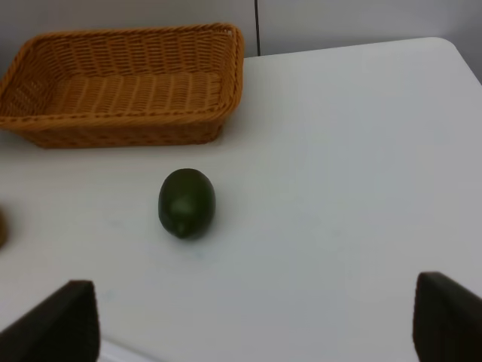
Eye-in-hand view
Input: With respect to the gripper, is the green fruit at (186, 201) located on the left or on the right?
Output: Left.
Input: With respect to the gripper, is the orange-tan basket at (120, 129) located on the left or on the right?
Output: Left.
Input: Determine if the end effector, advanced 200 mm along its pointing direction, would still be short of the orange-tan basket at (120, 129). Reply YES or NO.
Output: YES.
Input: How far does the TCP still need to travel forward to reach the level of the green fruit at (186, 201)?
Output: 0.28 m.
